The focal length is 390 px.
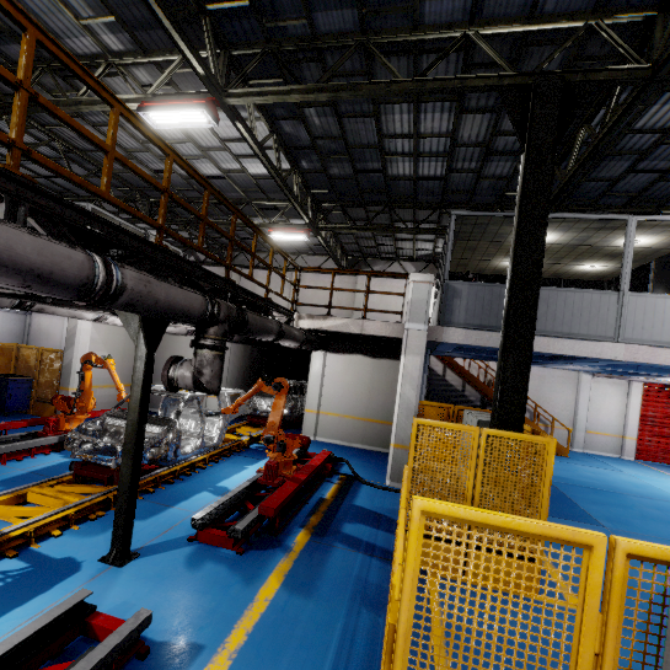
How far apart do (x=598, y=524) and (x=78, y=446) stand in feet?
37.0

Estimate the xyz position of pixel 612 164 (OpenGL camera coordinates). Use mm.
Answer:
(7465, 4573, -11352)

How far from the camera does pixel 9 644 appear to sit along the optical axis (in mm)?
2889

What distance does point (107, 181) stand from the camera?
4269 mm

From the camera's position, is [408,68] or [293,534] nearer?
[293,534]

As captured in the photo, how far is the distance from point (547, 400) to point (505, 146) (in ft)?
46.3

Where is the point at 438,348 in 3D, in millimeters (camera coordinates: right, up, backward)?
(3324, -482, -13025)

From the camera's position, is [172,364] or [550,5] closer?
[172,364]

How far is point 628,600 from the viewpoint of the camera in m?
5.85

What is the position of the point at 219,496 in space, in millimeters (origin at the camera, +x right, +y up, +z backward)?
(-2335, -3249, -7616)

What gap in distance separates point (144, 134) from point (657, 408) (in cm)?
2391

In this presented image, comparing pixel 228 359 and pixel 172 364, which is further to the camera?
pixel 228 359

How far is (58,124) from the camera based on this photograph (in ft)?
39.5

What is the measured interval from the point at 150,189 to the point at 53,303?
407 inches

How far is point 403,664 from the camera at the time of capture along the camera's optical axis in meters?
2.16

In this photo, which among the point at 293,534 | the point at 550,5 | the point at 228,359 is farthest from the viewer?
the point at 228,359

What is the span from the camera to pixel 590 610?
6.58 feet

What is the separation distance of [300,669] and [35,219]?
4.85 m

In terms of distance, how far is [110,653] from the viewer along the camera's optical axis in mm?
2995

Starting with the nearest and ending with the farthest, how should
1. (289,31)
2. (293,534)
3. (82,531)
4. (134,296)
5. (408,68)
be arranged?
(134,296)
(82,531)
(293,534)
(289,31)
(408,68)

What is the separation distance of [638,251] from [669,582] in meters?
8.79

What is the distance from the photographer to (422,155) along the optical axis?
38.4ft

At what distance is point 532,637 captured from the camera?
4.63m
